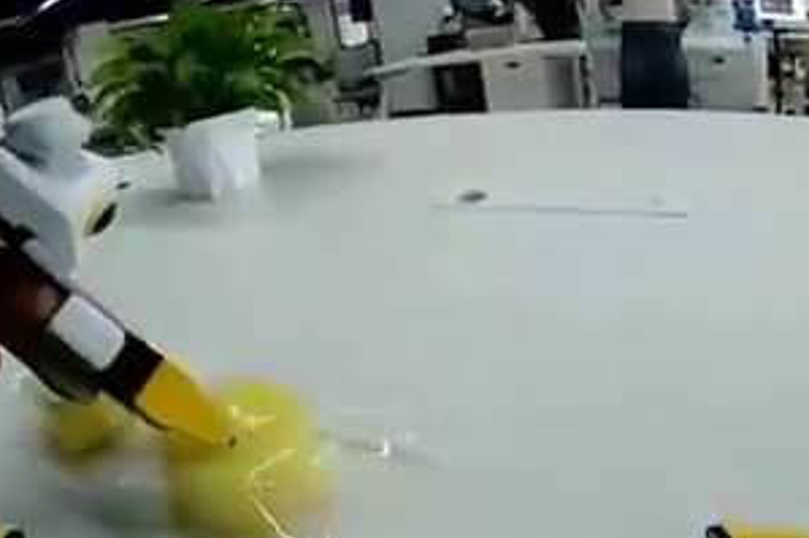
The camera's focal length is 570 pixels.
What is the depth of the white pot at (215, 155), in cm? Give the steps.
True span ≈ 13.6 cm
Opposite edges: (175, 169), (256, 147)
Span in the image = sqrt((256 - 175)^2 + (169 - 147)^2) = 84 px
Depth = focal length * true span / span in the image = 570 * 13.6 / 84 = 92.3 cm
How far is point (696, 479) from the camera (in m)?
0.218
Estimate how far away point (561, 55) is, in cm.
294.6
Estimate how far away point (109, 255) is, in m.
0.731
